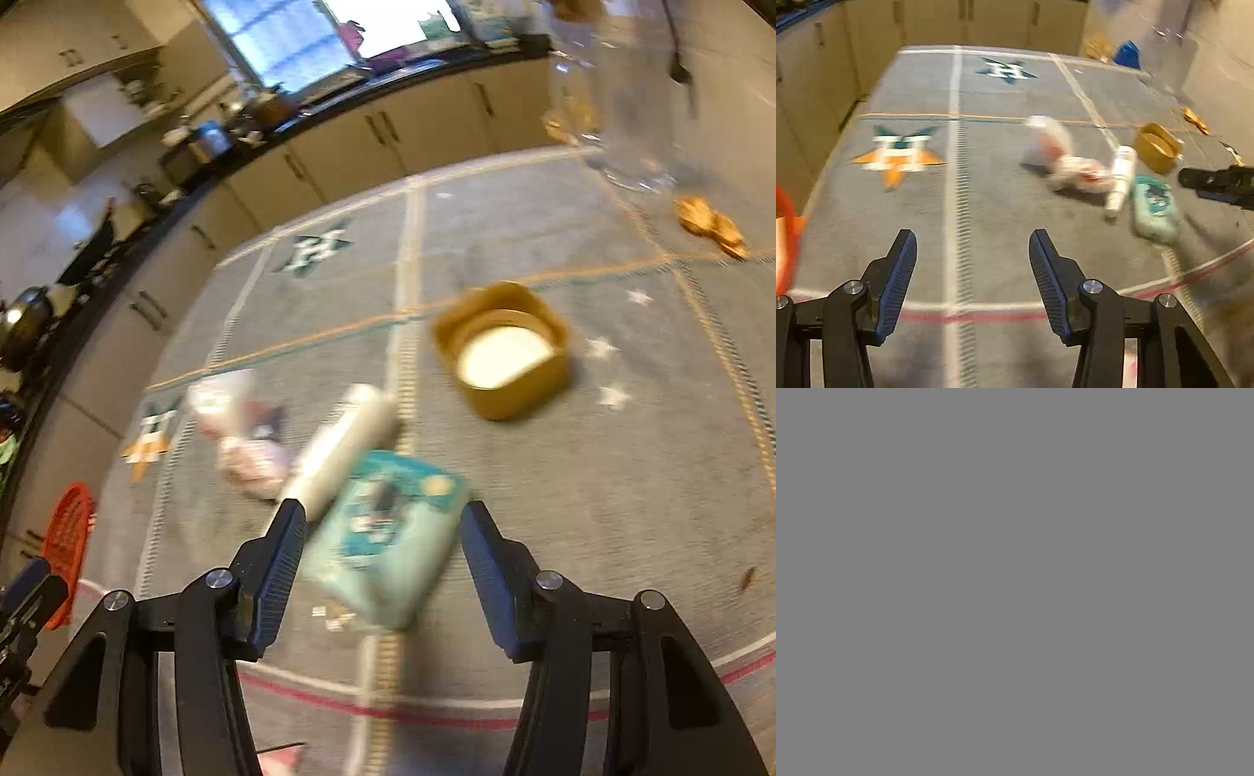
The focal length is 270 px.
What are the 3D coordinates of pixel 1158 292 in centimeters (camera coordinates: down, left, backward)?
(9.3, -13.6, -20.9)

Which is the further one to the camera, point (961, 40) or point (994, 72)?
point (961, 40)

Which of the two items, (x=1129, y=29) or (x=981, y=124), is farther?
(x=1129, y=29)

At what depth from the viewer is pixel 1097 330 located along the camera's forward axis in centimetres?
6.4

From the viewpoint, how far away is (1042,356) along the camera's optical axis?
163 millimetres

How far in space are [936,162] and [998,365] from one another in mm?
201

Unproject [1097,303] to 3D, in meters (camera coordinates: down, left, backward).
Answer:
(0.034, -0.026, -0.075)

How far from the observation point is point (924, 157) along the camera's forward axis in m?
0.267

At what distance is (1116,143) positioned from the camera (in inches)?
13.45

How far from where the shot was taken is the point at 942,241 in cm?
21.0

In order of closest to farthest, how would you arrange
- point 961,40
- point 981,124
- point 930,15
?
1. point 981,124
2. point 930,15
3. point 961,40

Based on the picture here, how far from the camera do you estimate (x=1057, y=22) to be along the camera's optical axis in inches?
50.64

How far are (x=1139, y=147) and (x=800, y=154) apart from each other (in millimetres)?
1227

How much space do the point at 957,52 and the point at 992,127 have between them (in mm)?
267

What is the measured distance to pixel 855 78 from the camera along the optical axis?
4.363ft

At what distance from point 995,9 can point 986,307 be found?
1.482m

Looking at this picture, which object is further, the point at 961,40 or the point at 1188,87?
the point at 961,40

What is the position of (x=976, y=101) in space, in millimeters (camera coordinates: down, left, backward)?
(-131, 53, -355)

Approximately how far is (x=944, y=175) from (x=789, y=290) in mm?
184

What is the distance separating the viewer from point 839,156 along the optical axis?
0.242 meters

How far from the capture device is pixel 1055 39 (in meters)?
1.365

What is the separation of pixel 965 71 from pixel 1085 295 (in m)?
0.428

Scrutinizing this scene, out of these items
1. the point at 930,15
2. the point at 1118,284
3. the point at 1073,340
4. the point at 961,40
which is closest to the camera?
the point at 1073,340
